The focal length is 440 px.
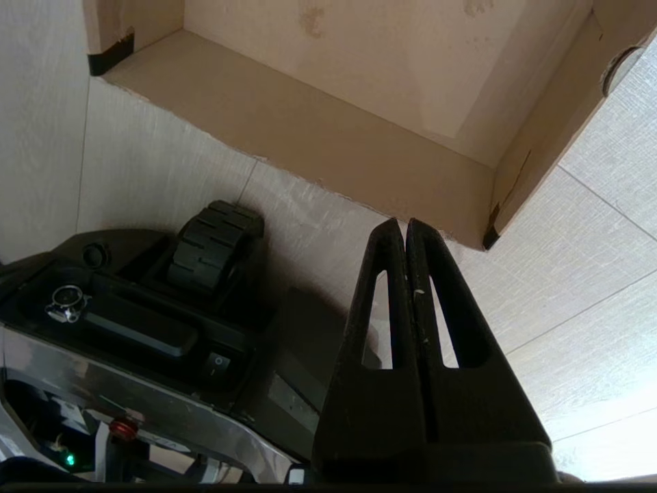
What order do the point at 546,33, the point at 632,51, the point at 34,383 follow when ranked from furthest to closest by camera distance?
the point at 34,383
the point at 546,33
the point at 632,51

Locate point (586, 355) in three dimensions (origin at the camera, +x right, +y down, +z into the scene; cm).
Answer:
(31.9, 13.5, 52.4)

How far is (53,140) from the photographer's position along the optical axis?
0.585 metres

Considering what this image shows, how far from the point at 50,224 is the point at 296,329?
17.94 inches

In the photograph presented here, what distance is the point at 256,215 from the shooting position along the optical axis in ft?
1.687

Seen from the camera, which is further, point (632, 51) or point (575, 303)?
point (575, 303)

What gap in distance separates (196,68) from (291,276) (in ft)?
0.983

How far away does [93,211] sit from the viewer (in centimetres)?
65.3

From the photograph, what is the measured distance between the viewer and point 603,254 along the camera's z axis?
42.7cm

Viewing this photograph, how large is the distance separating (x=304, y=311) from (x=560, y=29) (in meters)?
0.374

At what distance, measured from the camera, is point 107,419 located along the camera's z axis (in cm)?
47.9

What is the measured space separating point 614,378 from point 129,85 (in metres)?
0.613

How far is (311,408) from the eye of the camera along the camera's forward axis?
42.2cm

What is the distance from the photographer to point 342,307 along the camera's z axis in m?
0.617

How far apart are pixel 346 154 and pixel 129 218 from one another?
15.55 inches

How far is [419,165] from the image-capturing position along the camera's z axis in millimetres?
376

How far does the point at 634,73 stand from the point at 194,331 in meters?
0.409

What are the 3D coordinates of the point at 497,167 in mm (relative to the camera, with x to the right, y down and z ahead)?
(154, -72, 396)

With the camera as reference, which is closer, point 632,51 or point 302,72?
point 632,51

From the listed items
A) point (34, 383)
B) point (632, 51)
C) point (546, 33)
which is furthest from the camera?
point (34, 383)

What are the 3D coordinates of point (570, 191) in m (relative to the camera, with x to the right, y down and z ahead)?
(0.226, -0.051, 0.397)

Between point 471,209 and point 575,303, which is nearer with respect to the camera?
point 471,209

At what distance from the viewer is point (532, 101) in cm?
35.1
